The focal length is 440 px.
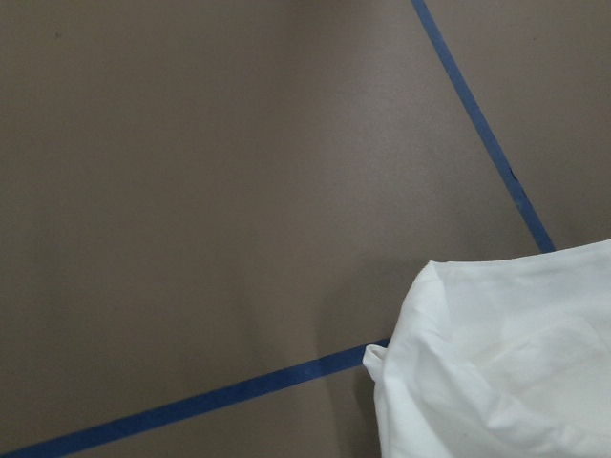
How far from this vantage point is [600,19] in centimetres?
34.7

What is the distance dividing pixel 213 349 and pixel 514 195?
0.699 feet

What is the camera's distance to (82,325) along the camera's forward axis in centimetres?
25.8

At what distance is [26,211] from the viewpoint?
284 mm

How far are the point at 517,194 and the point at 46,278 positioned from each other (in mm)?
302

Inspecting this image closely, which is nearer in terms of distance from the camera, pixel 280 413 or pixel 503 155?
pixel 280 413

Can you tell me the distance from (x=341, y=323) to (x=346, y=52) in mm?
202

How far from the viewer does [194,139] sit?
0.997 feet

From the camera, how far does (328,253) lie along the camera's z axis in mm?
275

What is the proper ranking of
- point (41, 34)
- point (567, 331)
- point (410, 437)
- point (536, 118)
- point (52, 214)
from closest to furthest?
point (410, 437) → point (567, 331) → point (52, 214) → point (536, 118) → point (41, 34)

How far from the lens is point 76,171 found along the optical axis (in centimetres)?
29.5

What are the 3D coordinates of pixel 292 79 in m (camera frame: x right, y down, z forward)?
(-0.010, -0.110, 0.322)

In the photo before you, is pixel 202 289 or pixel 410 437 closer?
pixel 410 437

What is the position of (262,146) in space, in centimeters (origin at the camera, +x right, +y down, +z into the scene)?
(-3.0, -5.8, 30.2)

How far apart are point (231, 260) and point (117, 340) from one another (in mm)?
79

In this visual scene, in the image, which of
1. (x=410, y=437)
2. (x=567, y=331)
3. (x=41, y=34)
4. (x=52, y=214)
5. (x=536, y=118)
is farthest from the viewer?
(x=41, y=34)

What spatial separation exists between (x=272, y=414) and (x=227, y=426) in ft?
0.081

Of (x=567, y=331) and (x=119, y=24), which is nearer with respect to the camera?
(x=567, y=331)

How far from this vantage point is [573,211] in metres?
0.286

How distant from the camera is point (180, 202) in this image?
0.287m

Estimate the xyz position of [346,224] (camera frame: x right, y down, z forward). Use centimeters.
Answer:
(2.5, -0.4, 28.1)

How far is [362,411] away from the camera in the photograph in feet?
0.795

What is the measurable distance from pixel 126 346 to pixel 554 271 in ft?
0.845
